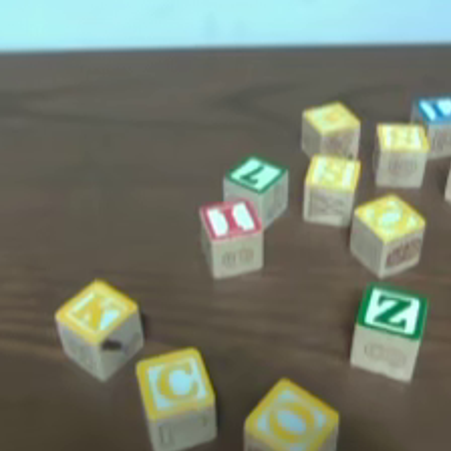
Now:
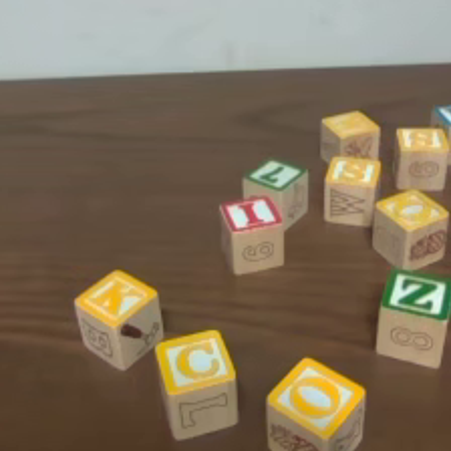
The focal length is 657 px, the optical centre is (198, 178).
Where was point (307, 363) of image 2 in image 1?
[283, 385]
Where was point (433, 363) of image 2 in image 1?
[405, 377]
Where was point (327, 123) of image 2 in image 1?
[308, 117]
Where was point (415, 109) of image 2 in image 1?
[397, 95]
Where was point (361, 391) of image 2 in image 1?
[335, 415]
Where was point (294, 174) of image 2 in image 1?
[274, 174]
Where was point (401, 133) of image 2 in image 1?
[382, 130]
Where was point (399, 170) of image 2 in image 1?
[379, 167]
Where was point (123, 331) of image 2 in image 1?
[104, 345]
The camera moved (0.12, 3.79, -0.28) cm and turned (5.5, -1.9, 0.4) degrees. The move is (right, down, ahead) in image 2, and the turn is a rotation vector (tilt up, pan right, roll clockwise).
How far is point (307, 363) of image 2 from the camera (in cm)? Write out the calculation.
Match in image 1: (283, 385)
Lens distortion: small
Without the rotation = (283, 385) rotated by (-5.5, 1.9, -0.4) degrees = (310, 457)
Shift in y = 457 − 363 = 94 px
Pixels from centre = 457 − 178 = 279 px
Depth = (focal length × move down − pixels from centre × move ahead) ÷ shift = (657 × 3.79 − 279 × (-0.28)) ÷ 94 = (2490.03 − (-78.12)) ÷ 94 = 2568.15 ÷ 94 = 27.3 cm
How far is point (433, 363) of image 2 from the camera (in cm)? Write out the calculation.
Match in image 1: (405, 377)
Lens distortion: small
Without the rotation = (405, 377) rotated by (-5.5, 1.9, -0.4) degrees = (439, 449)
Shift in y = 449 − 363 = 86 px
Pixels from centre = 449 − 178 = 271 px
Depth = (focal length × move down − pixels from centre × move ahead) ÷ shift = (657 × 3.79 − 271 × (-0.28)) ÷ 86 = (2490.03 − (-75.88)) ÷ 86 = 2565.91 ÷ 86 = 29.8 cm
